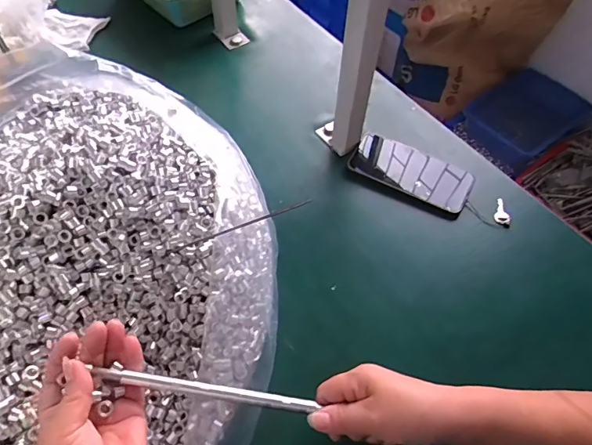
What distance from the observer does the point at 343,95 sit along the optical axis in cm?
53.2

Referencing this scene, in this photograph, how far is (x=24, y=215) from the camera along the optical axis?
41.2 cm

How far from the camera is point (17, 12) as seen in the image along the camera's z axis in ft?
2.133

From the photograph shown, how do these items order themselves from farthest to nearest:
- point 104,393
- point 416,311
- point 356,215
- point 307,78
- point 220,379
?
1. point 307,78
2. point 356,215
3. point 416,311
4. point 220,379
5. point 104,393

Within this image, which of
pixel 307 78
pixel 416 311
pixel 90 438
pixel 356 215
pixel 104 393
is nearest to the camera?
pixel 90 438

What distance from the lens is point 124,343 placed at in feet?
1.234

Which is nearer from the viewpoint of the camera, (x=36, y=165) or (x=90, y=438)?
(x=90, y=438)

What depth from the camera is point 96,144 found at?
0.453 metres

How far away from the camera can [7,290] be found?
405mm

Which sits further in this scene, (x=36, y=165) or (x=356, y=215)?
(x=356, y=215)

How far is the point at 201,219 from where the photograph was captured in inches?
18.03

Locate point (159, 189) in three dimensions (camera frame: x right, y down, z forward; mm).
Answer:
(-142, -35, 456)

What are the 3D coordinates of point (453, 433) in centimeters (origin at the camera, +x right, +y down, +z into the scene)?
(13.5, 18.1, 37.4)

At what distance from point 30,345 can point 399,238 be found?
0.412 m

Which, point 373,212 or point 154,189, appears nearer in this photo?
point 154,189

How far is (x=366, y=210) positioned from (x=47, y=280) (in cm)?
36.1

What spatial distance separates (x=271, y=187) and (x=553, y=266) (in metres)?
0.368

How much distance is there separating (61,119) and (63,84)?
0.080 meters

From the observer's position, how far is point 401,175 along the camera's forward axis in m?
0.577

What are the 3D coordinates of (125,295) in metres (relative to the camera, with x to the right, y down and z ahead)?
(-0.175, 0.075, 0.449)

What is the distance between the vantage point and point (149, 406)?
415 mm

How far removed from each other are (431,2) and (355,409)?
3.776ft

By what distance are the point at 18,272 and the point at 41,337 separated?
0.065 metres
